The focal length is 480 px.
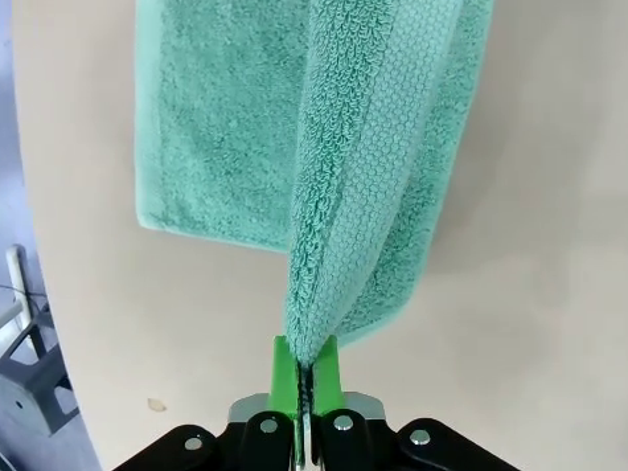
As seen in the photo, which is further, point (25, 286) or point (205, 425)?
point (25, 286)

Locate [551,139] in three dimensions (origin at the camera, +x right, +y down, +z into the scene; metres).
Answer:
(0.121, -0.049, 0.219)

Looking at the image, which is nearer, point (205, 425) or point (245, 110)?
point (245, 110)

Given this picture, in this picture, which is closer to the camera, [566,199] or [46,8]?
[566,199]

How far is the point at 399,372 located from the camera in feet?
0.983

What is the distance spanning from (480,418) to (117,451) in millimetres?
363

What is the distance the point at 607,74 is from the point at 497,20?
0.062 m

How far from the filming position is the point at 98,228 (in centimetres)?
31.8

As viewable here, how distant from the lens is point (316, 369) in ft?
0.423

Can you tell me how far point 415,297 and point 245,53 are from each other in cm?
16.6

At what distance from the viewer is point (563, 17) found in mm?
194

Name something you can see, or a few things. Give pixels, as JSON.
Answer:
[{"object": "towel", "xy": [321, 111]}]

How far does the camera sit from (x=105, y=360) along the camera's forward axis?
37.6 cm

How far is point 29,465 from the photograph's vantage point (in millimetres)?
2314

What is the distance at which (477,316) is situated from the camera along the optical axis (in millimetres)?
269

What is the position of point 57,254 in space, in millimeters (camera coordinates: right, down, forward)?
(-202, 15, 342)

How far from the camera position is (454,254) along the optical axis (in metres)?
0.258

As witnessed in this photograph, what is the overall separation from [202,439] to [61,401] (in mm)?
1671
